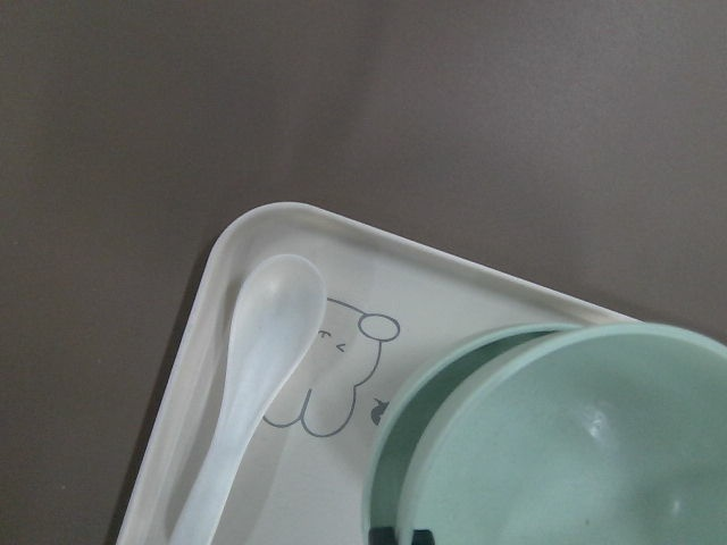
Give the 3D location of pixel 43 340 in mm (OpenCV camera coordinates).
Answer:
(-137, 27, 225)

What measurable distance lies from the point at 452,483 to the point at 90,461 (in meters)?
0.157

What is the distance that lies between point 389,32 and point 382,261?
0.331ft

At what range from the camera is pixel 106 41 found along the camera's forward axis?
21.8 cm

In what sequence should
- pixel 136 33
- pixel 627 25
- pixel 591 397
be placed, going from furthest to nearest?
pixel 627 25, pixel 136 33, pixel 591 397

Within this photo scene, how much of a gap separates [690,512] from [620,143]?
0.160 meters

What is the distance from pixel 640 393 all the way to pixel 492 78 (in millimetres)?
147

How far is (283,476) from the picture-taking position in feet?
0.789

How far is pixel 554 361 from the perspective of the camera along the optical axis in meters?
0.191

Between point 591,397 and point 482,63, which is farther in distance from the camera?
point 482,63

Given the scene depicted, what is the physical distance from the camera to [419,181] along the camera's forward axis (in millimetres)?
239

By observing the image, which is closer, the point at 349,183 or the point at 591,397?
the point at 591,397

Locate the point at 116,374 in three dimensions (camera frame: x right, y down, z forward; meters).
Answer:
(-0.108, 0.043, 0.230)

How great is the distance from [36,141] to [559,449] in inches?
9.57

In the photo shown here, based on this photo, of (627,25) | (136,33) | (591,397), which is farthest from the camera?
(627,25)

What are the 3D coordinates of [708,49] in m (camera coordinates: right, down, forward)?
(0.165, -0.108, 0.251)

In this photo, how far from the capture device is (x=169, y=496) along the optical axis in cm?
23.5

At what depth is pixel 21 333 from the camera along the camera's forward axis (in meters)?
0.223

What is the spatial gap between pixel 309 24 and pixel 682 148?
184 millimetres

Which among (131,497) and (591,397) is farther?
(131,497)

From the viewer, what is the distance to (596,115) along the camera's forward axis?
0.247 meters

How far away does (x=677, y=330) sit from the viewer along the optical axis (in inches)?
7.93

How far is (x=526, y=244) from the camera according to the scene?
0.248 metres
